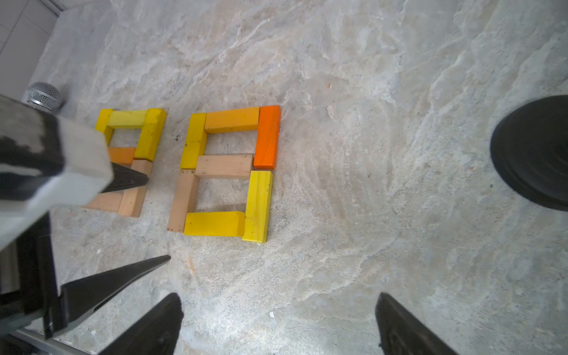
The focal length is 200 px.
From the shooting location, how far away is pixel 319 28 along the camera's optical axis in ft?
1.06

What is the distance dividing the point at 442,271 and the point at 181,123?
0.41 metres

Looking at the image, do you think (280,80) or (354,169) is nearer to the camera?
(354,169)

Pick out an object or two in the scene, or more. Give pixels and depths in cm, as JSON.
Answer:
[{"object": "building blocks", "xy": [224, 165], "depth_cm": 29.0}, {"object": "tabletop", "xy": [368, 215], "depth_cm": 24.0}]

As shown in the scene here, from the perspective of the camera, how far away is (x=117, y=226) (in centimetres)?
32.8

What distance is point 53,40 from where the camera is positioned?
524 mm

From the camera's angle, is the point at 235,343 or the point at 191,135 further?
the point at 191,135

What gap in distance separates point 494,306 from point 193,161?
38.5 centimetres

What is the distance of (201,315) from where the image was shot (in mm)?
259

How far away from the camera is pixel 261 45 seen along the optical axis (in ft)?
1.14

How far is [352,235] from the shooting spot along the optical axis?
0.785 ft

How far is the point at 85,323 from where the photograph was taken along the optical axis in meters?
0.30

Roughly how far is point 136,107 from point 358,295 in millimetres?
475

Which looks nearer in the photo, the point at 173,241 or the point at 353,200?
the point at 353,200

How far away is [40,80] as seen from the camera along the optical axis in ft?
1.62

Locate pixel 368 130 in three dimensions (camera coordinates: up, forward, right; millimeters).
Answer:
(72, 265, 124)

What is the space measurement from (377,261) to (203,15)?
1.677ft

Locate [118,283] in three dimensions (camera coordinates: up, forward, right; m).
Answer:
(-0.076, 0.170, -0.134)
